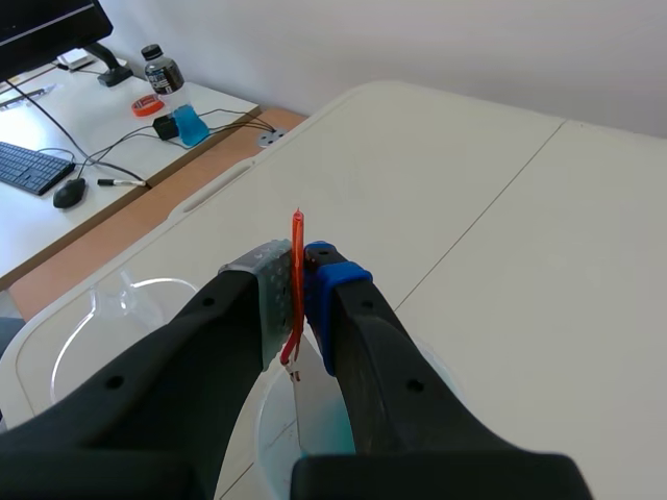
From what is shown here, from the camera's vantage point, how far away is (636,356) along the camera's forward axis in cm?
26.5

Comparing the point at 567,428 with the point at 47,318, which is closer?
the point at 567,428

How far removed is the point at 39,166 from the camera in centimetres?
102.8

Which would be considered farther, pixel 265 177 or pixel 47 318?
pixel 265 177

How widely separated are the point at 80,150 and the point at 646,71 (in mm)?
1205

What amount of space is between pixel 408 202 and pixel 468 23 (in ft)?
1.141

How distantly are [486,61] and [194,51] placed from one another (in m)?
0.863

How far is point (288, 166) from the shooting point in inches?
18.71

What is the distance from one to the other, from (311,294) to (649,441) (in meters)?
0.243

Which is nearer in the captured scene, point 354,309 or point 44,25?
point 354,309

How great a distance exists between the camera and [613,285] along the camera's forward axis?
301mm

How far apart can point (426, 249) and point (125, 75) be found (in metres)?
1.424

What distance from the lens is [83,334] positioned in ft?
1.204

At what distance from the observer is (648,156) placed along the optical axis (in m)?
0.379

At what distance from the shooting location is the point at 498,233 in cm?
35.4

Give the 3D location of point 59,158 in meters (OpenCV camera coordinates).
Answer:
(-0.714, -0.226, 1.029)

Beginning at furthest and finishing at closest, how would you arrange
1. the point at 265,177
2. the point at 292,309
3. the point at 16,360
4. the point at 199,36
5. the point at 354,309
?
1. the point at 199,36
2. the point at 265,177
3. the point at 16,360
4. the point at 292,309
5. the point at 354,309

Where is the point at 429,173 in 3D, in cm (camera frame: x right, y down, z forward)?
(9.3, -7.7, 42.3)

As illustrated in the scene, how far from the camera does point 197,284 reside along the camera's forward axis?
38.2 centimetres

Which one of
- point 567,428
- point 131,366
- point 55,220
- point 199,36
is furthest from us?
point 199,36

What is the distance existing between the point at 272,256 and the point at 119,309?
0.331m

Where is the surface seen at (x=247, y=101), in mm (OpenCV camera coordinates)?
(-242, -384, 1069)

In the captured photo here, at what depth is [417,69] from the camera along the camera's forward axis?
2.250 ft
